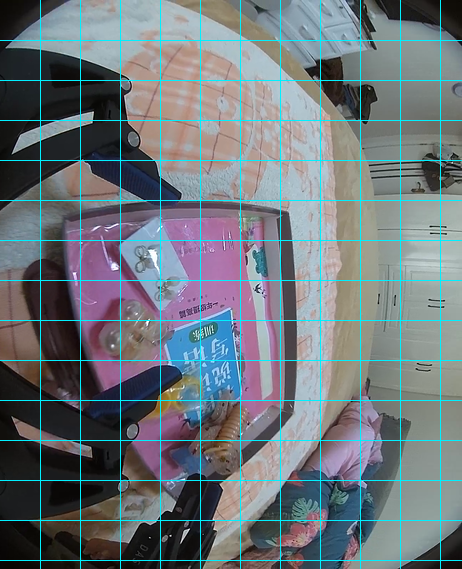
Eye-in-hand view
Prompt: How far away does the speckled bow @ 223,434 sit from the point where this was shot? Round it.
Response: 0.19 metres.

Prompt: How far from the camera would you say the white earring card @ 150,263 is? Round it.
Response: 0.15 metres.

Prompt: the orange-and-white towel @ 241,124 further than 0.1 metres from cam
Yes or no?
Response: Yes.

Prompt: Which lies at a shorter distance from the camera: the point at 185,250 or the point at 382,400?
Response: The point at 185,250.

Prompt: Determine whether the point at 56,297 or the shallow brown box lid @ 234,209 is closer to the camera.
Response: The point at 56,297.

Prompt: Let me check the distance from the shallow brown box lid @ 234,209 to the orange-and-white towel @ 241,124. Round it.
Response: 0.13 metres.

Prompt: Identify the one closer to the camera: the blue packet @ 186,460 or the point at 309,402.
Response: The blue packet @ 186,460.

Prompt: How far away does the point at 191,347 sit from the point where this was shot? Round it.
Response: 0.19 metres.

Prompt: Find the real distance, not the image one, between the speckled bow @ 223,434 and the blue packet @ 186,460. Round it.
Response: 0.05 metres.

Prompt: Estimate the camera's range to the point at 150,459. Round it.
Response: 0.16 metres.

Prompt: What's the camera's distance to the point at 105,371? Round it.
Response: 0.14 metres.

